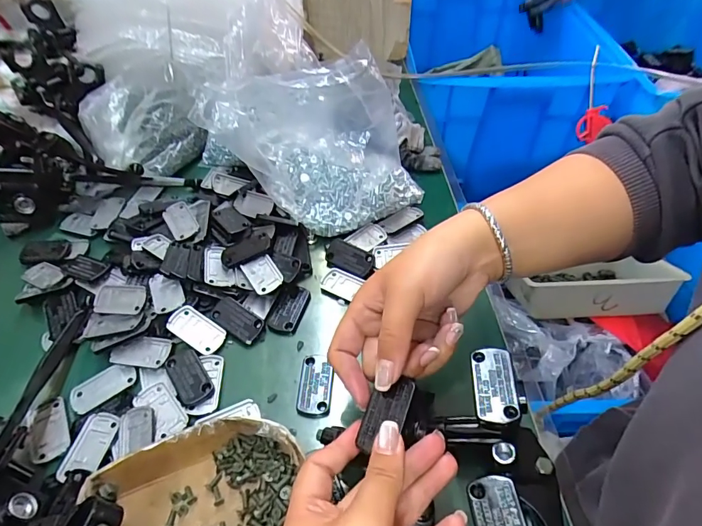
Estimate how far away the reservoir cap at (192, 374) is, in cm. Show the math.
Endpoints: (174, 353), (201, 403)
Real size: about 4.8 cm
Size in pixels = sqrt((201 - 174)^2 + (403 - 353)^2) = 57 px
Focal length: about 430 px
Depth = focal length * real size / size in pixels = 430 * 4.8 / 57 = 36.2 cm
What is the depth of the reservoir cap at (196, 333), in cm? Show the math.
Endpoints: (173, 313), (220, 346)
Real size: about 5.2 cm
Size in pixels = sqrt((220 - 173)^2 + (346 - 313)^2) = 57 px
Depth = focal length * real size / size in pixels = 430 * 5.2 / 57 = 39.2 cm
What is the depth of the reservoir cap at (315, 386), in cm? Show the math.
Endpoints: (319, 355), (312, 417)
Real size: about 5.3 cm
Size in pixels = sqrt((319 - 312)^2 + (417 - 355)^2) = 62 px
Depth = focal length * real size / size in pixels = 430 * 5.3 / 62 = 36.8 cm
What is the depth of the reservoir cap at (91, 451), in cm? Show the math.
Endpoints: (102, 412), (62, 482)
Real size: about 6.2 cm
Size in pixels = sqrt((102 - 62)^2 + (482 - 412)^2) = 81 px
Depth = focal length * real size / size in pixels = 430 * 6.2 / 81 = 32.9 cm
